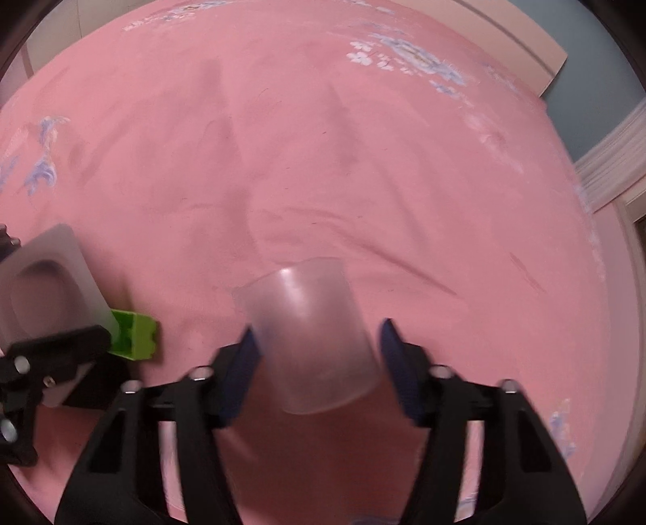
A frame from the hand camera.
Input: Quick one: depth of the surface at x=330, y=220? (Unit: m) Leave out the unit.
Output: 0.141
Input: What distance separates the surface at x=496, y=106 from the surface at x=359, y=294? (Unit: m) Leave out the unit.
Output: 0.526
Input: Calculate the distance from the surface at x=407, y=376 to the surface at x=106, y=255. (Unit: m) Leave out the unit.
Output: 0.165
